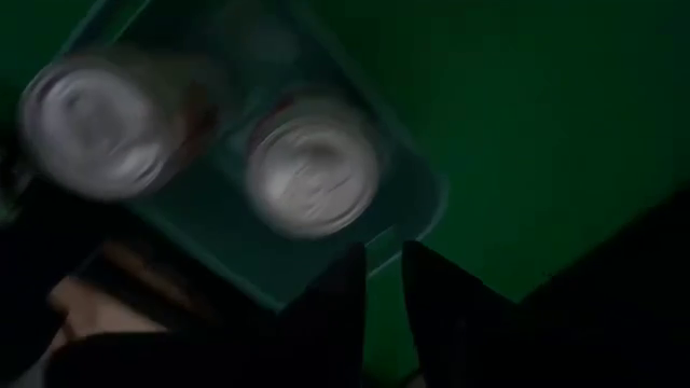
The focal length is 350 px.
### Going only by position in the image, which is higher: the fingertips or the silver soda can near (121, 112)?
The silver soda can near (121, 112)

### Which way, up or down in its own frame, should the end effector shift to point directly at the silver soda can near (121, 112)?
Up

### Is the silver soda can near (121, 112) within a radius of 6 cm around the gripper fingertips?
No

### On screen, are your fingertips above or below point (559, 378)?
Above

